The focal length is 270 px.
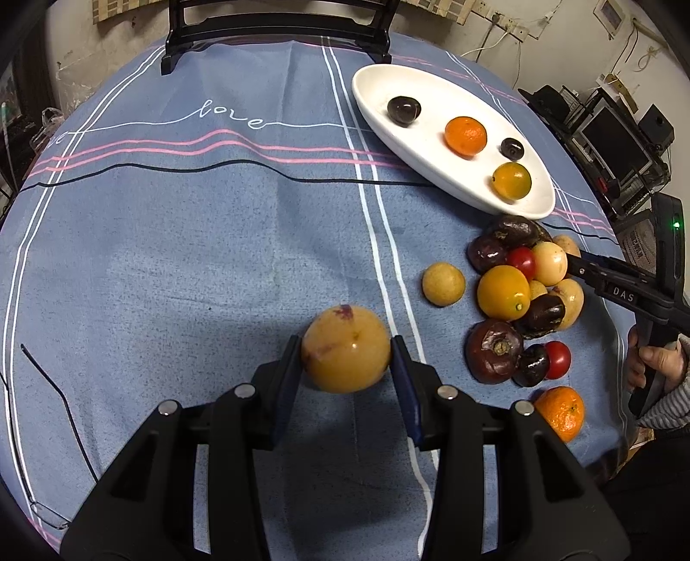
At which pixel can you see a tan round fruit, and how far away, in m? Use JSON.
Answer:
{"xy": [346, 349], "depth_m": 0.102}

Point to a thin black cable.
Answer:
(64,401)

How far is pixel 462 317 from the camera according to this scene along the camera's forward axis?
6.46 inches

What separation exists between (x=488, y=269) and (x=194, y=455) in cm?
20.2

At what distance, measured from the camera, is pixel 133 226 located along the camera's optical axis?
13.1 centimetres

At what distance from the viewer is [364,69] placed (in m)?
0.224

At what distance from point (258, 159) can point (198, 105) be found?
0.380 feet

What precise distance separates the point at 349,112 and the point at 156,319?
9.69 inches

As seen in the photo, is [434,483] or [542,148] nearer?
[434,483]

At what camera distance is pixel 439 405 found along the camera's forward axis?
7.2cm

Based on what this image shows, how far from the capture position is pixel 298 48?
30.3cm

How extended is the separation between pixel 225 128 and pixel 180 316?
152mm

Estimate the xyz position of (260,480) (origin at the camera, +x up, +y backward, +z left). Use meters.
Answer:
(-0.100, -0.094, 0.041)

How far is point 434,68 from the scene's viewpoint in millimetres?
361

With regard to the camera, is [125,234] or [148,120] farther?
[148,120]

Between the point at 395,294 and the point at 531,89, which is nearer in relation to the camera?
the point at 395,294

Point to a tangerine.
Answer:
(560, 414)

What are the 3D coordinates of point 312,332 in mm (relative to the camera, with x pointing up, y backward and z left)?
(-25, -111, 14)

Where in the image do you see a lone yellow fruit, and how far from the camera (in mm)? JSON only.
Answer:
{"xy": [443, 284], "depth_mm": 149}

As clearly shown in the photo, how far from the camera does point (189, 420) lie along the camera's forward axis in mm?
66

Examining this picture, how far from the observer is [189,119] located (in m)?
0.180
